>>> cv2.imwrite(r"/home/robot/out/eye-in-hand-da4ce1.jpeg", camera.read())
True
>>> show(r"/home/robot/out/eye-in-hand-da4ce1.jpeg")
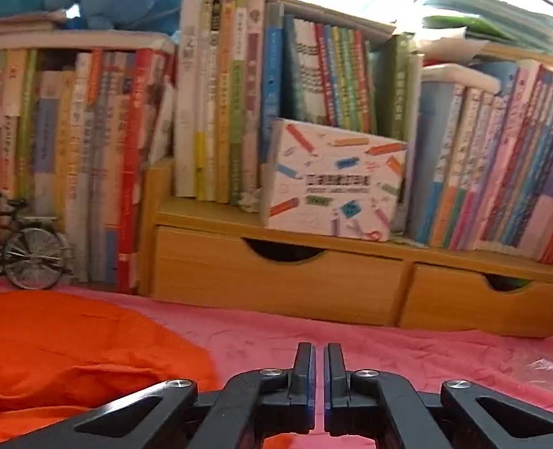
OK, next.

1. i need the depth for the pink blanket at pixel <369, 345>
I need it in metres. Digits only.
0.326
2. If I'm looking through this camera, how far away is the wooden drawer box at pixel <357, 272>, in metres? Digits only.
0.377
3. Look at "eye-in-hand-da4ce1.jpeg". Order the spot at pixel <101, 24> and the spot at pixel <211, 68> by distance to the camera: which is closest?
spot at pixel <101, 24>
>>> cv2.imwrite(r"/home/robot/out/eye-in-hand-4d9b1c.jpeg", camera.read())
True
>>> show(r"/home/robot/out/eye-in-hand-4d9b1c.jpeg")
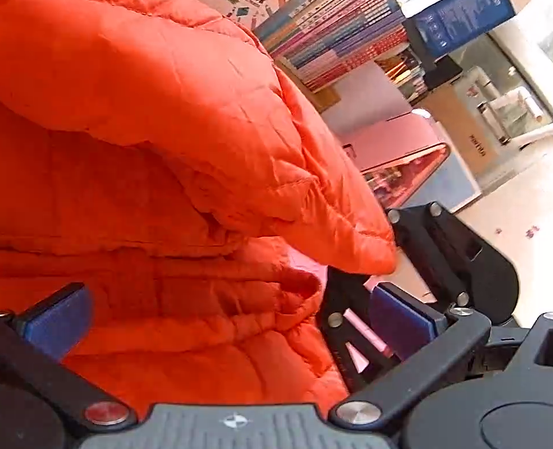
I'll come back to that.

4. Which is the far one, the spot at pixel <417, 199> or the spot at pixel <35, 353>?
spot at pixel <417, 199>
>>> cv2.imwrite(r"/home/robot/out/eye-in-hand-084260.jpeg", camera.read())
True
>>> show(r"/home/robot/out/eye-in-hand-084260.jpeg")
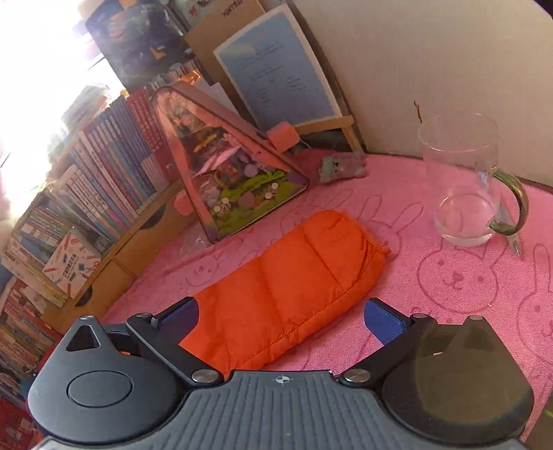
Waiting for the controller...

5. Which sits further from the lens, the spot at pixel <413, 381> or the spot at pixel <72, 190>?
spot at pixel <72, 190>
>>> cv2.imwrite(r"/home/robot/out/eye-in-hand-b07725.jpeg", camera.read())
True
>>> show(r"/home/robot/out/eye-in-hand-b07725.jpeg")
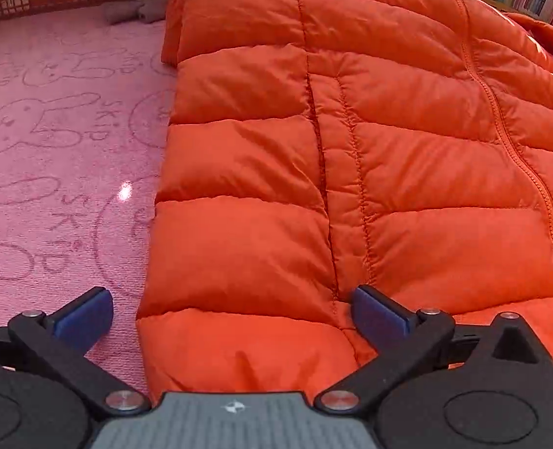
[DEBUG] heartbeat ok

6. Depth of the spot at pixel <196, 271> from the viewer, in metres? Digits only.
0.132
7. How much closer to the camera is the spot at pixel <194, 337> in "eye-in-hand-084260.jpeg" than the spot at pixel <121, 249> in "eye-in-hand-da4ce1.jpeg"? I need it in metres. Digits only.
0.131
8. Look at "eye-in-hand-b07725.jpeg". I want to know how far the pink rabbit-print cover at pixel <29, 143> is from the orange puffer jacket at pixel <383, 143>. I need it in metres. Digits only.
0.230
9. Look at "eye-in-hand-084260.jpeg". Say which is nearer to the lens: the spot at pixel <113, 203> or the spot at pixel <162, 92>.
spot at pixel <162, 92>
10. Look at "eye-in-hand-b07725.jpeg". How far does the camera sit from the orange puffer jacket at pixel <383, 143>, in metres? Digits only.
0.187
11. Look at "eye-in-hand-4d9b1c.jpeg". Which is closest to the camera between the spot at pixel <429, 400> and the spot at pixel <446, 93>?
spot at pixel <429, 400>
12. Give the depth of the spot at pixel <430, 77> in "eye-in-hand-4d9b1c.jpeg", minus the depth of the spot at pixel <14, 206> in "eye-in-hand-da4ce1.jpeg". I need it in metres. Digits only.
0.442
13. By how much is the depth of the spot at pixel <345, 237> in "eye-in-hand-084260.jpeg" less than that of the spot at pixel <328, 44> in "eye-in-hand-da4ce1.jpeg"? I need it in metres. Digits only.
0.139
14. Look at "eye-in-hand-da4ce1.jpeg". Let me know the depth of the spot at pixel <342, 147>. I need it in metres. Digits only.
0.348
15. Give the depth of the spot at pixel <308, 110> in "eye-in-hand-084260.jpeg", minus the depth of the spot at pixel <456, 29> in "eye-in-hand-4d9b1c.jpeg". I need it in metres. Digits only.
-0.350
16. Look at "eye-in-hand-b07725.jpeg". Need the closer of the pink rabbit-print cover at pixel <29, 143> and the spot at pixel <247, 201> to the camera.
spot at pixel <247, 201>
